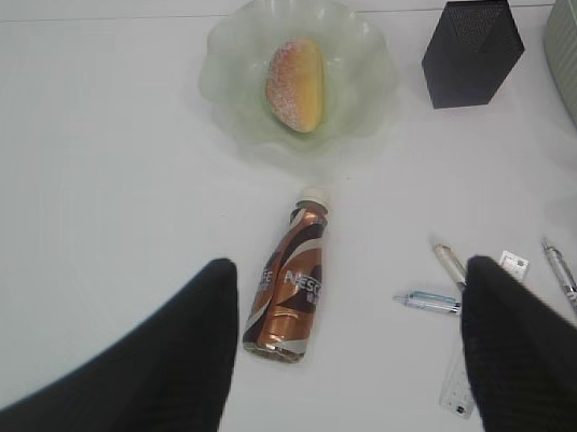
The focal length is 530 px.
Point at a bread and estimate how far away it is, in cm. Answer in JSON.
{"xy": [294, 95], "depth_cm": 56.8}
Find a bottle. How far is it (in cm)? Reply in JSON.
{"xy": [280, 319], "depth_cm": 45.9}
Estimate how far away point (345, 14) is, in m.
0.64
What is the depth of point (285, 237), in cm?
51.4
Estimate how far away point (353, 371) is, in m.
0.50
